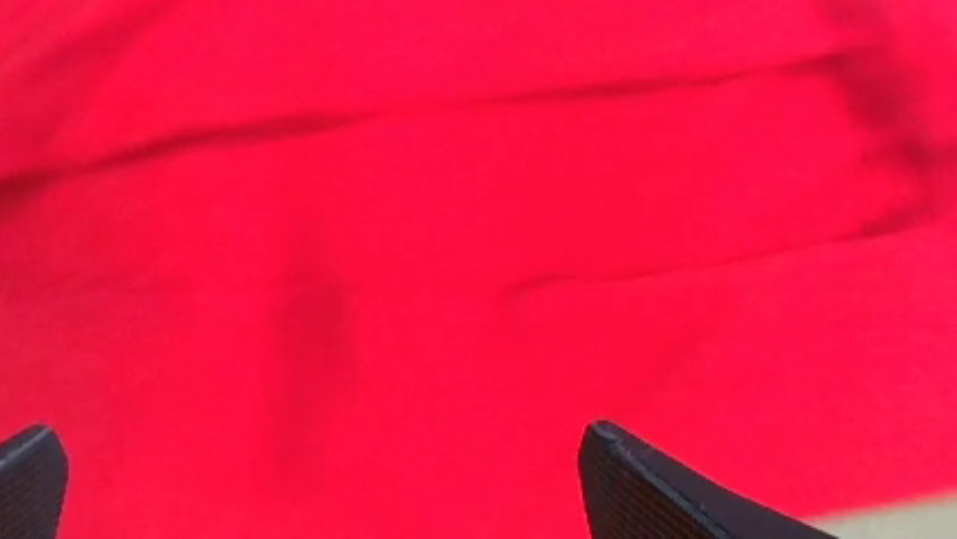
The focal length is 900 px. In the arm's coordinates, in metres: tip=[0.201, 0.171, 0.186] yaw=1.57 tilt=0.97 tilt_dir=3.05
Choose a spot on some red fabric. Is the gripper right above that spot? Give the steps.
Red fabric: pixel (357, 192)
Where the gripper would land: (272, 430)
Gap right in the picture ≈ 0.031 m
Gap up in the picture ≈ 0.086 m
Picture right, in the arm's axes = (cos(yaw), sin(yaw)) = (cos(1.57), sin(1.57)) = (0.001, 1.000)
Picture up, in the arm's axes = (-sin(yaw), cos(yaw)) = (-1.000, 0.001)
Move = gap right · picture right + gap up · picture up = 0.031 · (0.001, 1.000) + 0.086 · (-1.000, 0.001) = (-0.086, 0.031) m
Goal = tip + move = (0.201, 0.171) + (-0.086, 0.031) = (0.115, 0.202) m
Distance to move = √((-0.086)² + 0.031²) = 0.091 m
Lined up (within 0.02 m)? 0.091 ≥ 0.02, so no
